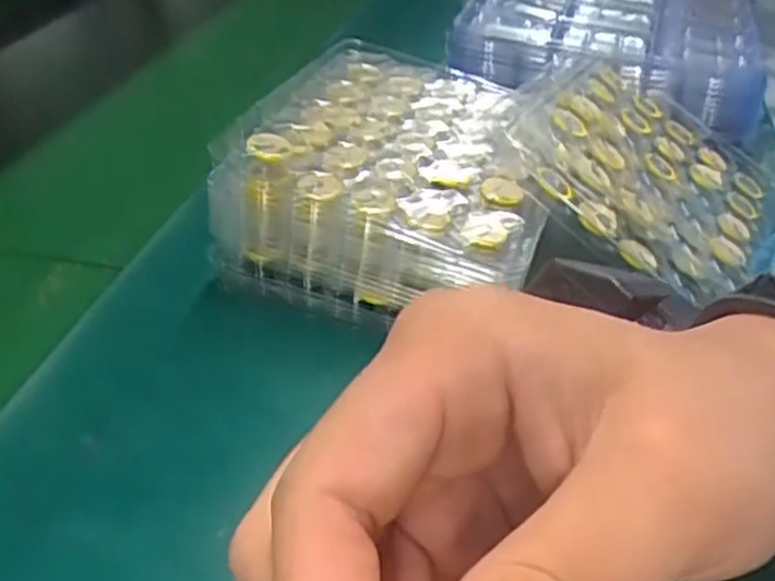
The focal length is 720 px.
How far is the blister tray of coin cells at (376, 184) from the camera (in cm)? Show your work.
Edges: (209, 210), (545, 210)
Physical span ~ 17.6 cm
Apparent span = 545 - 209 = 336 px
Distance = focal length * physical span / apparent span = 720 * 17.6 / 336 = 37.7 cm
